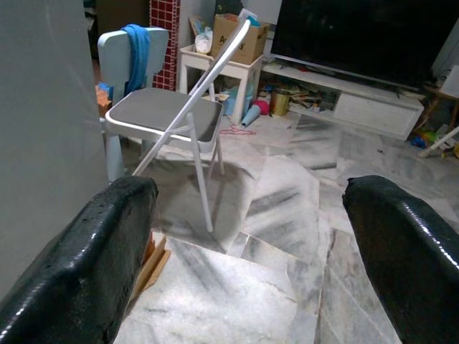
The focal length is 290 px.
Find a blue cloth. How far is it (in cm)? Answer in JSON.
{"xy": [139, 39], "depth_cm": 105.8}
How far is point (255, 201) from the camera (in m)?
1.33
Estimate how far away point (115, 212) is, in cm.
7.0
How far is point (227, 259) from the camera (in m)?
1.04
